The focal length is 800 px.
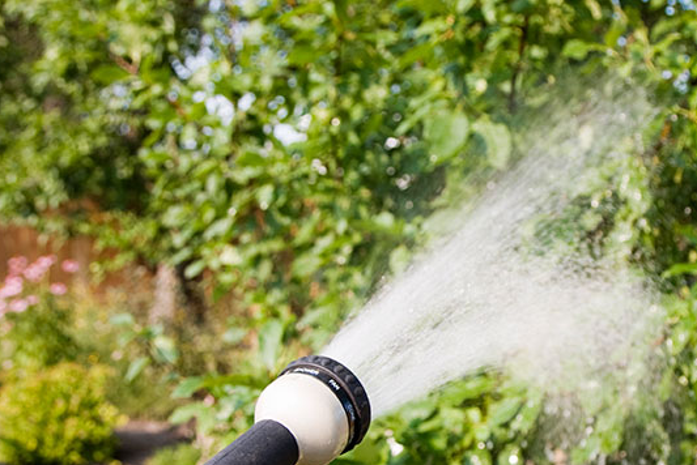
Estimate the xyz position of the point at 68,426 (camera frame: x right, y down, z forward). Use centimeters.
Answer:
(-176, 124, 529)

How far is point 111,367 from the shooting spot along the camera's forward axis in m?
6.84

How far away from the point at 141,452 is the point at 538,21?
184 inches

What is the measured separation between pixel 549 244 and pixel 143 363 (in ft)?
3.58

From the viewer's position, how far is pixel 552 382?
1900 millimetres

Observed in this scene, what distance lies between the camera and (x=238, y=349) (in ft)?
20.5

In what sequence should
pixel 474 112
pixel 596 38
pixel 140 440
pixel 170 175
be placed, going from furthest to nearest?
pixel 140 440 > pixel 170 175 > pixel 596 38 > pixel 474 112

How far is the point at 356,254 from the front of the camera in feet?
7.67

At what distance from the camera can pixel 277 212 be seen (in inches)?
92.6

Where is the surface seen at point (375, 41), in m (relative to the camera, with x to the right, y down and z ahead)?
(0.08, -0.52, 2.24)

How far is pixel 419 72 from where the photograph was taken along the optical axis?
2112mm

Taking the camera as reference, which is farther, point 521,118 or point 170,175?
point 170,175

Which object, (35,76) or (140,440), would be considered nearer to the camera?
(35,76)

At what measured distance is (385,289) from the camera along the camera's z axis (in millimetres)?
2024

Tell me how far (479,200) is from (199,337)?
4916 mm

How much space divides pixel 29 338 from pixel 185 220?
4.71 meters

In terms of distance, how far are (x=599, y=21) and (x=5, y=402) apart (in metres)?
4.67

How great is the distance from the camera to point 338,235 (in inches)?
84.9

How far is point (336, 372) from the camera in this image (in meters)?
1.11

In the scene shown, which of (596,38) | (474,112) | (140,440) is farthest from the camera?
(140,440)

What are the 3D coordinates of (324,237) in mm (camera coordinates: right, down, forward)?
(-60, 15, 2248)

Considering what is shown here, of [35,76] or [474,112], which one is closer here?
[474,112]

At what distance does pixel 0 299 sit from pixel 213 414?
599cm
